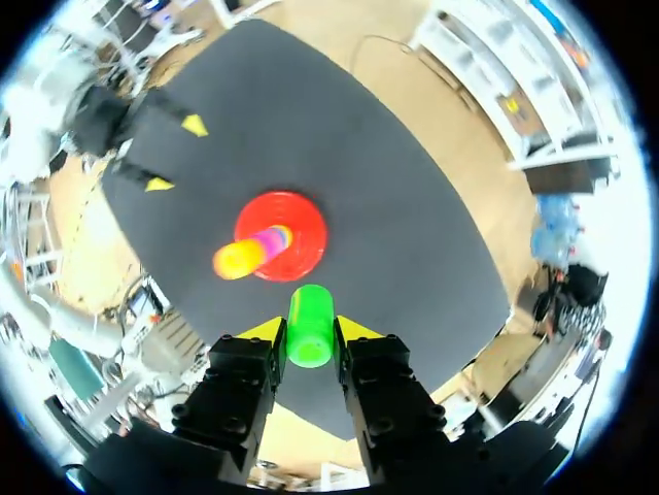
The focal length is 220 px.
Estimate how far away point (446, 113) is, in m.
1.036
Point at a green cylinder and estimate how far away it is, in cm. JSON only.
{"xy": [310, 335], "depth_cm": 9.8}
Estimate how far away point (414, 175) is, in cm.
39.7
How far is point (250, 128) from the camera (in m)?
0.386
